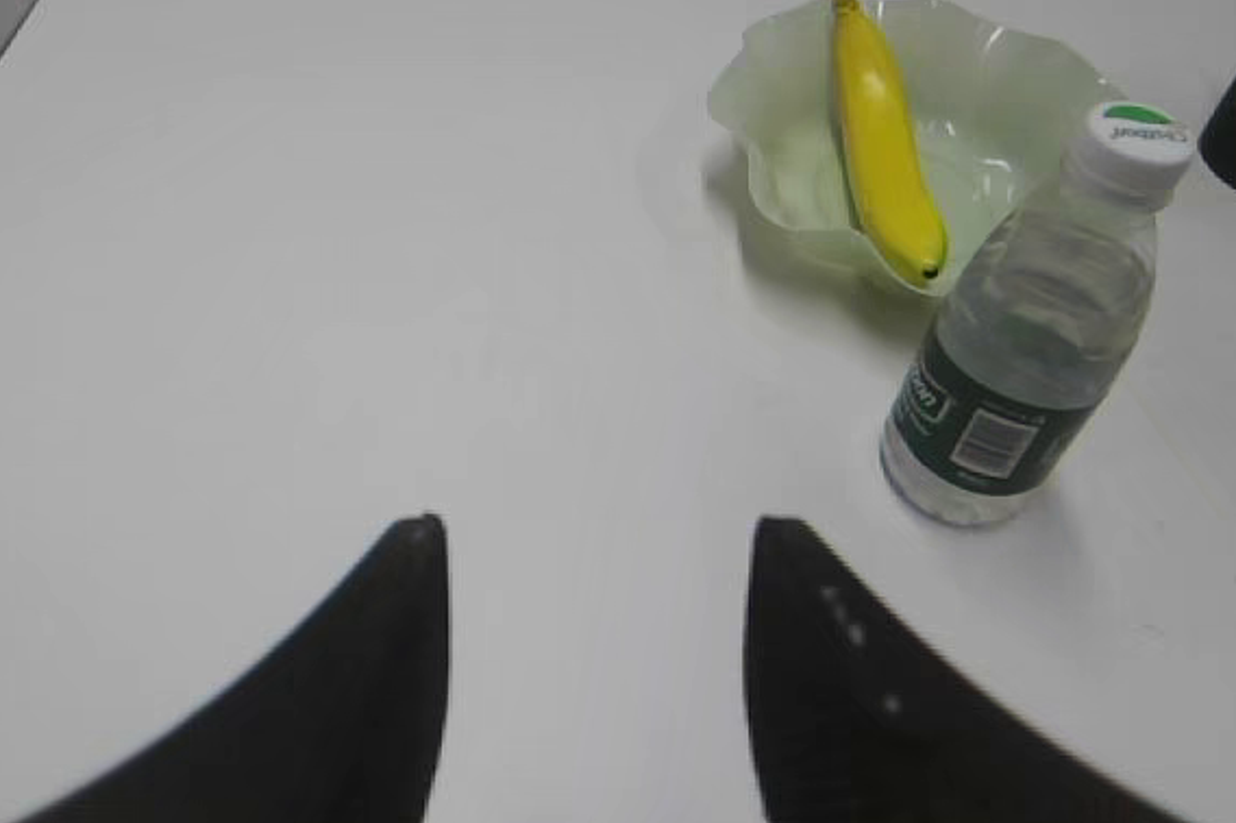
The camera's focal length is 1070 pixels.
Tell me how far into the scene the bottle seen at [1023, 351] sits, measured from the camera.
A. 0.347 m B. 0.542 m
Answer:
A. 0.347 m
Check the length of the bottle seen at [1023, 351].
A. 0.095 m B. 0.284 m C. 0.491 m D. 0.164 m
Answer:
D. 0.164 m
